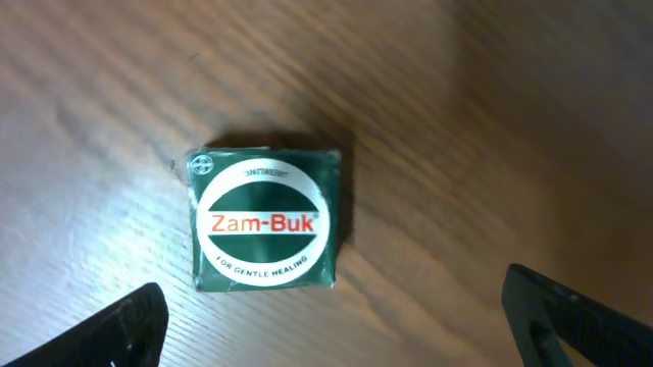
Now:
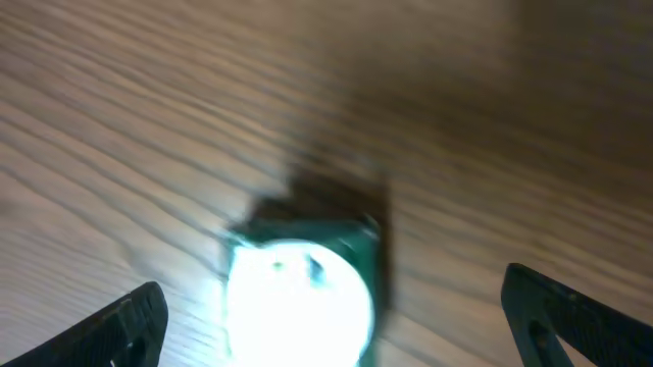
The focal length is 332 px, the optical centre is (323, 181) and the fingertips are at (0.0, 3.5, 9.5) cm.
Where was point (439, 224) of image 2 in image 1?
[388, 161]
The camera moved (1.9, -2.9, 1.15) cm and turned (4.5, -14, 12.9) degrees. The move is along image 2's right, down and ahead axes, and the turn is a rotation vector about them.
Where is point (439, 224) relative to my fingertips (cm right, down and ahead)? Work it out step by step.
Match in image 1: (388, 161)
Lens distortion: small
Without the rotation = (388, 161) rotated by (-4.5, 14, -12.9) degrees = (473, 162)
Disparity in y = 162 - 224 = -62 px
Pixels from centre = 162 - 181 = -19 px
Depth = (focal length · move down - pixels from centre · move ahead) / disparity = (332 · (-2.9) - (-19) · 1.15) / (-62) = (-962.8 - (-21.85)) / (-62) = -940.95 / (-62) = 15.2 cm
Right of the camera = (x - centre x) · depth / focal length = (439 - 323) · 15.2 / 332 = 5.3 cm
Down from the camera = (y - centre y) · depth / focal length = (224 - 181) · 15.2 / 332 = 2.0 cm
From the fingertips = (right, down, depth) - fingertips = (5.3, 2.0, 15.2) - (0.0, 3.5, 9.5) = (5.3, -1.5, 5.7) cm
Between the fingers? no
